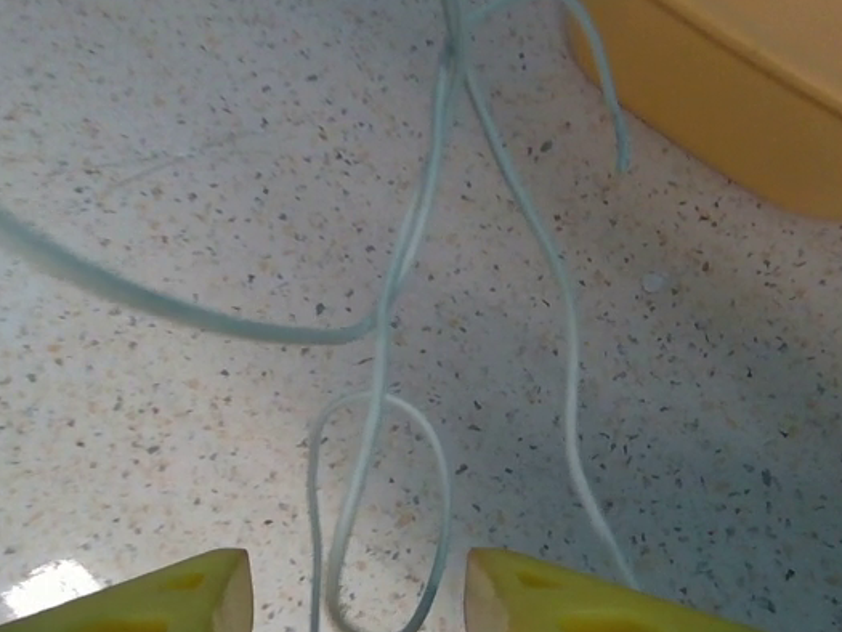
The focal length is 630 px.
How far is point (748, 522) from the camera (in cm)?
19.6
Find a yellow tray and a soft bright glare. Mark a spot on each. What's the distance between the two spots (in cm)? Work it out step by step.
Yellow tray: pixel (733, 52), depth ≈ 17.3 cm
Soft bright glare: pixel (52, 583), depth ≈ 20.1 cm
Gap in the image plane ≈ 25.7 cm
Depth gap = 20.1 - 17.3 = 2.8 cm
Total distance = √(gap in the image plane² + depth gap²) = √(25.7² + 2.8²) = 25.9 cm
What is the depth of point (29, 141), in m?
0.247
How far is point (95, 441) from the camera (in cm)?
21.3
